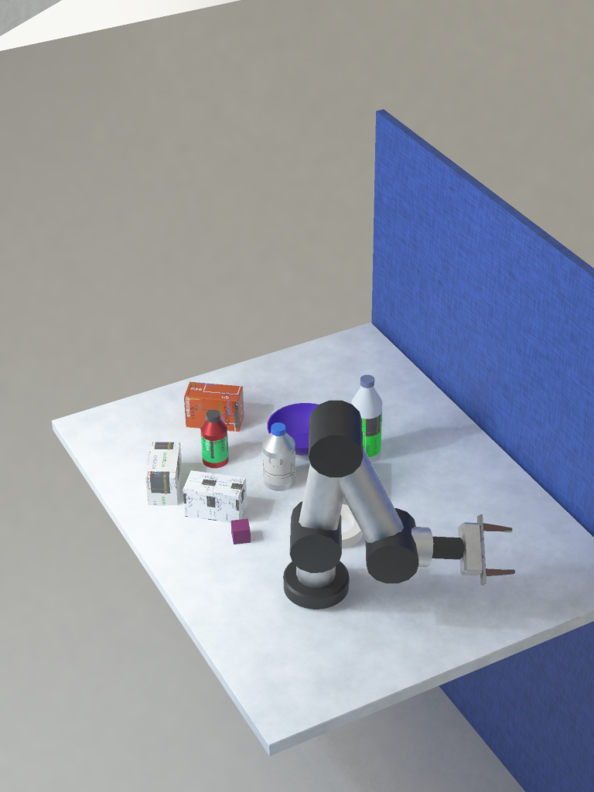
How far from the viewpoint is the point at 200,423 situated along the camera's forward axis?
3413mm

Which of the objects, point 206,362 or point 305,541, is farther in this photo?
point 206,362

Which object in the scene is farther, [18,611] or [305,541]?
[18,611]

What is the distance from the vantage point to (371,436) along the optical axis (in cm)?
327.7

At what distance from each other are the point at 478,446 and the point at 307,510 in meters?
0.64

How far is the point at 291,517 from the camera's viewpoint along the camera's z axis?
9.675 feet

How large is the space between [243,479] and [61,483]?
5.579ft

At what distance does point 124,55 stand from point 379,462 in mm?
4479

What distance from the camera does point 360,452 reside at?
2737 millimetres

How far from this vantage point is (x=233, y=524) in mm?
3106

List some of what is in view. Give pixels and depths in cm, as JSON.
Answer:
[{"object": "box", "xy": [164, 473], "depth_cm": 317.4}]

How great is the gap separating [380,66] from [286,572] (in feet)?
15.14

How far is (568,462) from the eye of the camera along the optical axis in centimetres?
314.0

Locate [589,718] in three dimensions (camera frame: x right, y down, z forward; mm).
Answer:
(640, 706, 3369)

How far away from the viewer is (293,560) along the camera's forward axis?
2893 mm

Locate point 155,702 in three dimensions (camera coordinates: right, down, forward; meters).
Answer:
(-0.368, 0.799, 4.012)

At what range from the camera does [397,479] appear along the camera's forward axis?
327.0cm

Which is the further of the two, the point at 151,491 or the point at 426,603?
the point at 151,491
